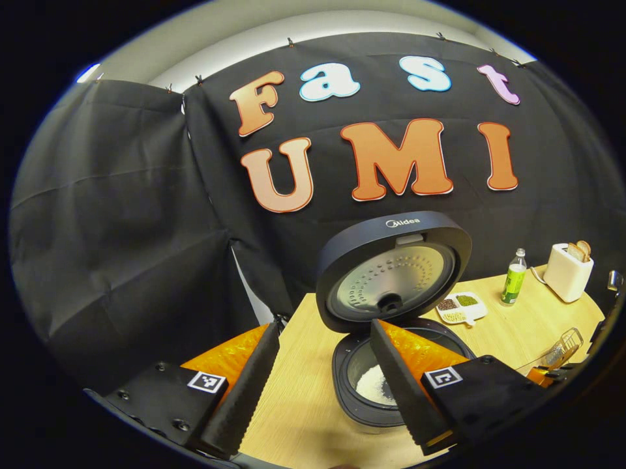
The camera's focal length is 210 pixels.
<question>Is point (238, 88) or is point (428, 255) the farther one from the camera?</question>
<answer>Point (238, 88) is deeper.</answer>
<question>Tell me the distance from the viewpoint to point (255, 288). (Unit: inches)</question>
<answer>45.3 inches from the camera.</answer>
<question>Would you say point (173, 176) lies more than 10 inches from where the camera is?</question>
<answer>Yes.</answer>
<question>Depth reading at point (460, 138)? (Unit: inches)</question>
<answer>It's 20.6 inches away.</answer>
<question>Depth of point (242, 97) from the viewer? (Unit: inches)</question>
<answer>About 29.6 inches.</answer>
